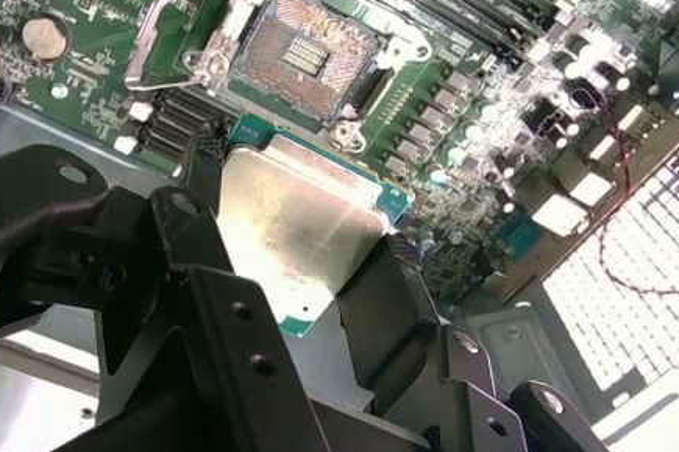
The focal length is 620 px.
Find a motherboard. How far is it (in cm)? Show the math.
Pixel: (451, 36)
Edges: (17, 88), (657, 88)
Span in pixels = 657 - 17 = 640 px
Real span ~ 31.0 cm
Depth = focal length * real span / span in pixels = 620 * 31.0 / 640 = 30.0 cm
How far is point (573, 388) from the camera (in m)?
0.277
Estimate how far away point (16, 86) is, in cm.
30.9
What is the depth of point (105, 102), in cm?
31.3
